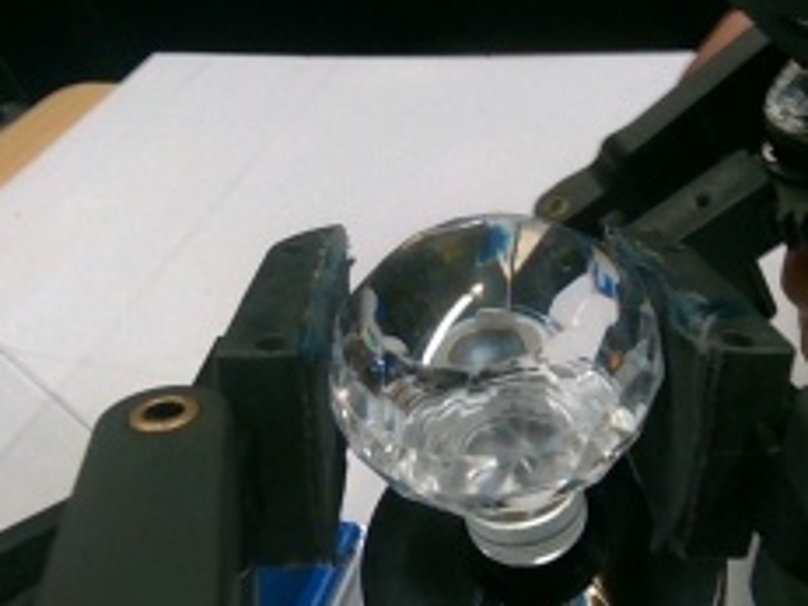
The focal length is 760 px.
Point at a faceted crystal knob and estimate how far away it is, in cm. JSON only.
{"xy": [494, 373], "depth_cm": 8.5}
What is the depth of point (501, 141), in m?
0.392
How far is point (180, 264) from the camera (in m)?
0.358
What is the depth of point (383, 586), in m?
0.119
